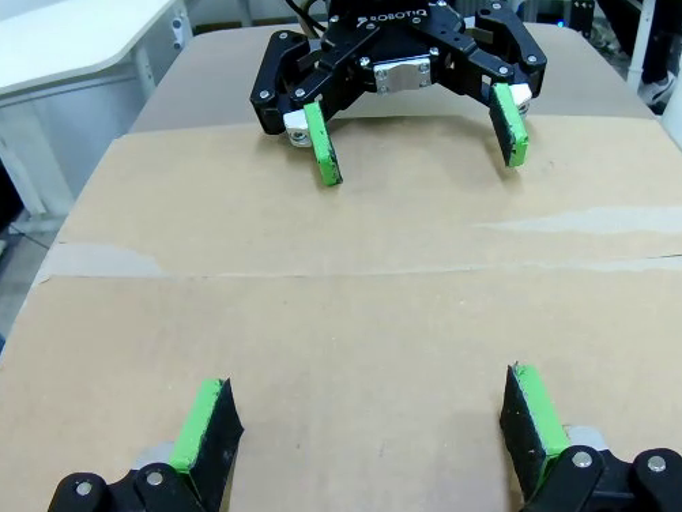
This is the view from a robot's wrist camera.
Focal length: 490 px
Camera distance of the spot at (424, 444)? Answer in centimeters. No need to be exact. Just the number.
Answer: 14
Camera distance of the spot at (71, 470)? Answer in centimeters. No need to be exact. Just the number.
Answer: 14
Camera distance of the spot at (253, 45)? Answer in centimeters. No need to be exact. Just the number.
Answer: 63
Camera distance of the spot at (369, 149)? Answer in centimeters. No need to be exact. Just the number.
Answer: 28
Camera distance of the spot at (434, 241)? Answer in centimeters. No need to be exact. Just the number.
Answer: 20
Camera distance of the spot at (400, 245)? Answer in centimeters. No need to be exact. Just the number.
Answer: 20
